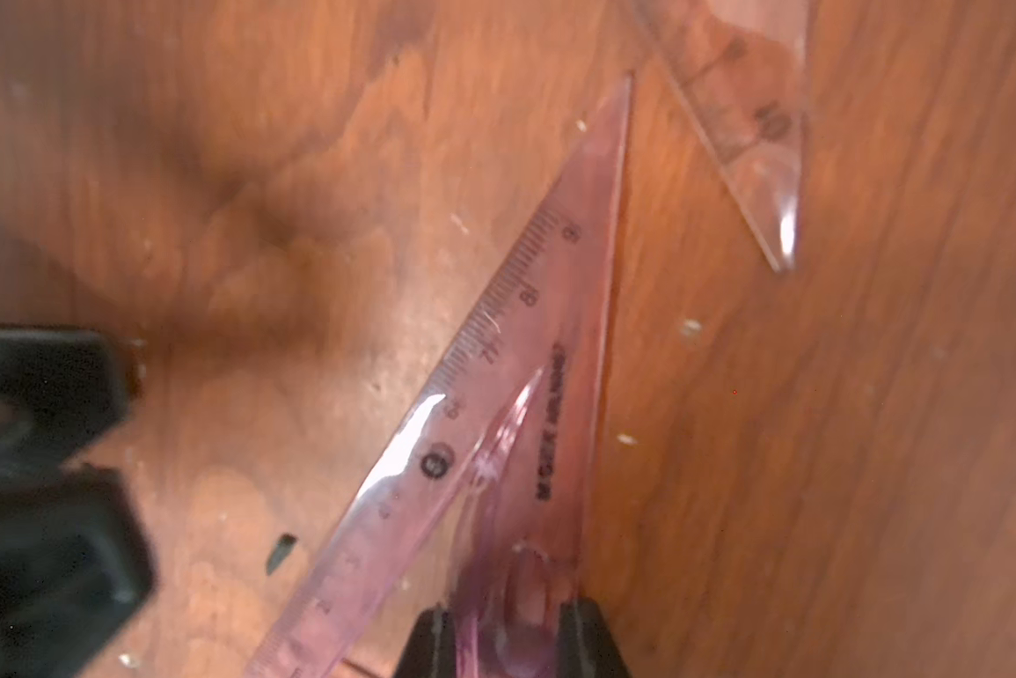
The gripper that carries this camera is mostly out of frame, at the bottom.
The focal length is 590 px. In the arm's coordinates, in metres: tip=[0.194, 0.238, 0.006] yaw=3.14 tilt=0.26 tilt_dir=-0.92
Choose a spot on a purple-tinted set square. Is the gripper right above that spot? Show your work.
Purple-tinted set square: pixel (544, 282)
Spot straight below the gripper: (524, 640)
Offset right in the picture ≈ 0.002 m
Offset up in the picture ≈ 0.055 m
Picture right, in the arm's axes = (cos(yaw), sin(yaw)) = (cos(3.14), sin(3.14)) = (-1.000, 0.002)
Picture up, in the arm's axes = (-sin(yaw), cos(yaw)) = (-0.002, -1.000)
Move = offset right * picture right + offset up * picture up = 0.002 * (-1.000, 0.002) + 0.055 * (-0.002, -1.000) = (-0.002, -0.055) m
Target = tip + move = (0.194, 0.238) + (-0.002, -0.055) = (0.192, 0.183) m
Length of the move = sqrt((-0.002)^2 + (-0.055)^2) = 0.055 m
Lined up (within 0.02 m)? 0.055 >= 0.02, so no
